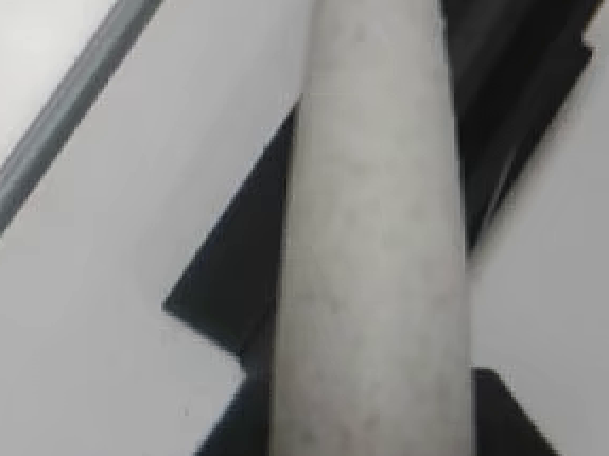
### Would the surface at (383,255) be farther from the viewpoint than the surface at (96,107)? Yes or no?
No.

### Say whether the surface at (300,15) is located less than 50 cm from the camera that shot this. Yes or no?
Yes.

### Guess how far the surface at (90,253) is from the lens. Use cm. Reply in plain English.
About 35.0 cm from the camera.

### Depth of the surface at (96,281) from the viewer (cm)? Reply in plain English.
It's roughly 35.0 cm from the lens.

